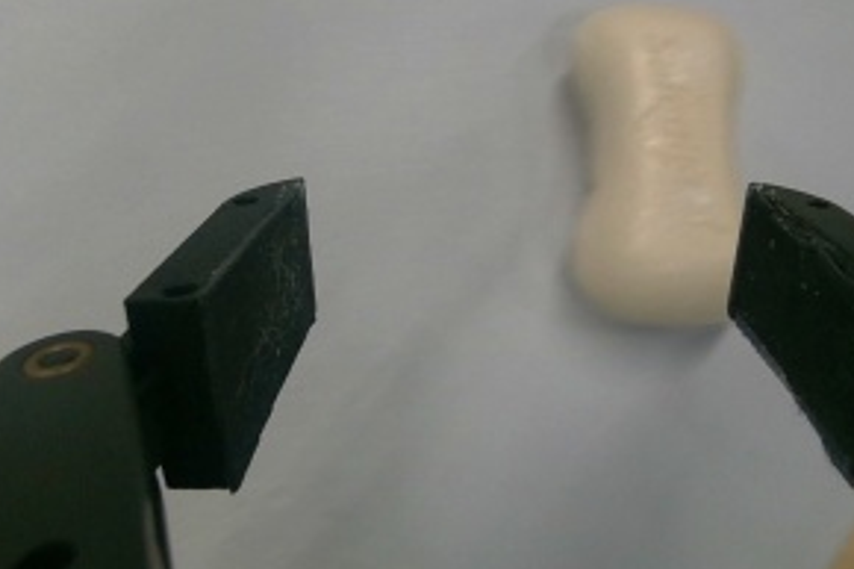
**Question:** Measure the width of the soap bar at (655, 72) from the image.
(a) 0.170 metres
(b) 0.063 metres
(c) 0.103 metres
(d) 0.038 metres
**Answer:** (d) 0.038 metres

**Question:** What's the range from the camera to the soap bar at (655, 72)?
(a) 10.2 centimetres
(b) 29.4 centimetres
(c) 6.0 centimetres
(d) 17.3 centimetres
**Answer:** (d) 17.3 centimetres

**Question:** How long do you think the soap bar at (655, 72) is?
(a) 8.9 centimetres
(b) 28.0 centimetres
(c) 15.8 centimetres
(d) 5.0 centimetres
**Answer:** (a) 8.9 centimetres

